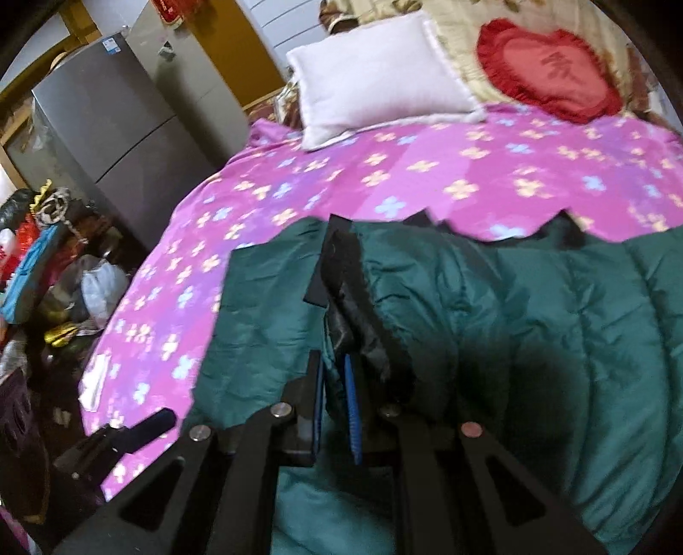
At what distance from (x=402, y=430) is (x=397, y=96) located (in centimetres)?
58.8

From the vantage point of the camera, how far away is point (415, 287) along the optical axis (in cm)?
13.0

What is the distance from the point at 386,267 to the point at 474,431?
100 mm

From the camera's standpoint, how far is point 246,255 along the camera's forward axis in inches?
9.52

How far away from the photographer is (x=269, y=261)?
219 mm

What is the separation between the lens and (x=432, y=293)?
4.90 inches

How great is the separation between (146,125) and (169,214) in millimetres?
489

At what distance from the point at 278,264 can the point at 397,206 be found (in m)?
0.17

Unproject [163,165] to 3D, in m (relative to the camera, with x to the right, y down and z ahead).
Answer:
(-0.802, -0.612, 0.968)

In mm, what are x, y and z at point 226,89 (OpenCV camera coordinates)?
(-540, -1057, 982)

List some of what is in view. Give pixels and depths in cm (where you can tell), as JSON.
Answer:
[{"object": "grey two-door refrigerator", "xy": [111, 141]}, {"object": "jacket", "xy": [345, 273], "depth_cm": 13.0}]

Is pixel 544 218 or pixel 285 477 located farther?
pixel 544 218

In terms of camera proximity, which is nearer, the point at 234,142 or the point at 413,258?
the point at 413,258

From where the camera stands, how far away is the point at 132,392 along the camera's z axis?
30.3cm

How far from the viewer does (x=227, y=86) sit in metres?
0.94

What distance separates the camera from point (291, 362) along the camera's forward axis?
0.16m

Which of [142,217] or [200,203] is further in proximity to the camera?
[142,217]

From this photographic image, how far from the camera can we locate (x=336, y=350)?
11.6 centimetres
